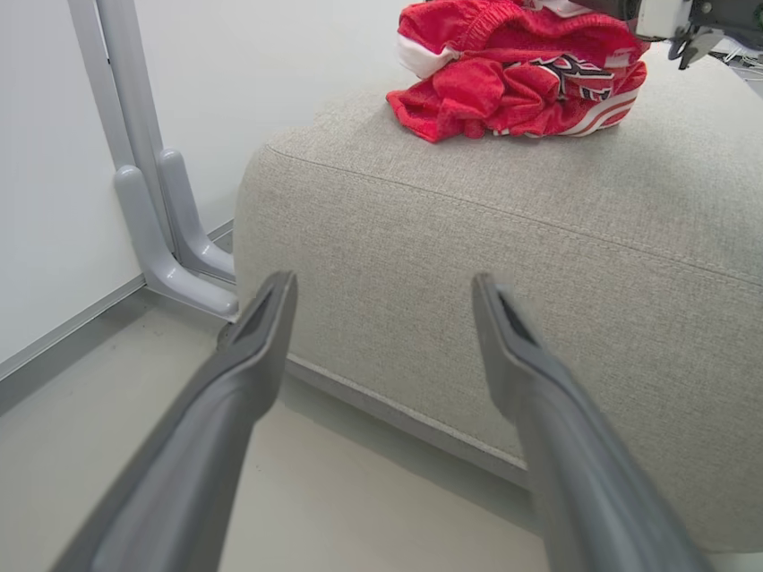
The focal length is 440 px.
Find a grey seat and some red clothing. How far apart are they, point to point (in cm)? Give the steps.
Grey seat: pixel (559, 251), depth ≈ 29.1 cm
Red clothing: pixel (496, 97), depth ≈ 32.8 cm
Gap in the image plane ≈ 12.0 cm
Depth gap = 32.8 - 29.1 = 3.7 cm
Total distance = √(gap in the image plane² + depth gap²) = √(12.0² + 3.7²) = 12.6 cm
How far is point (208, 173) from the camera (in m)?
0.664
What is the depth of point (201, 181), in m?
0.658
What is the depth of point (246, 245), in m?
0.418
